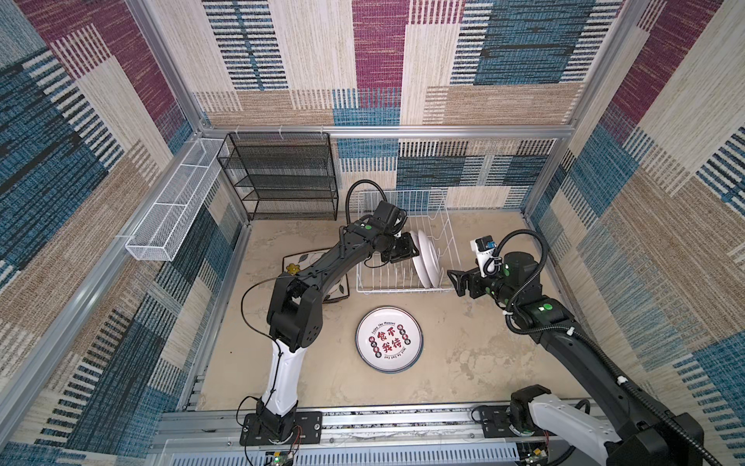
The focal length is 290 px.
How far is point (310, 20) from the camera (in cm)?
72.8
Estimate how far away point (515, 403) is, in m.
0.673
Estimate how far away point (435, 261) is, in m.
0.905
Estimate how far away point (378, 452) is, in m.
0.719
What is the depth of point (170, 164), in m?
0.817
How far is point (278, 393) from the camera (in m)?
0.611
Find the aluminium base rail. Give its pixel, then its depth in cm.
(437, 436), 74.1 cm
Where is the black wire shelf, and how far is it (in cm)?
(276, 175), 111.2 cm
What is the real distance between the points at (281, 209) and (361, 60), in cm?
66.8
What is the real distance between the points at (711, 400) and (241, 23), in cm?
133.6
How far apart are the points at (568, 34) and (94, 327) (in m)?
1.299
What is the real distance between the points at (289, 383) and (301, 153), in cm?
74.5
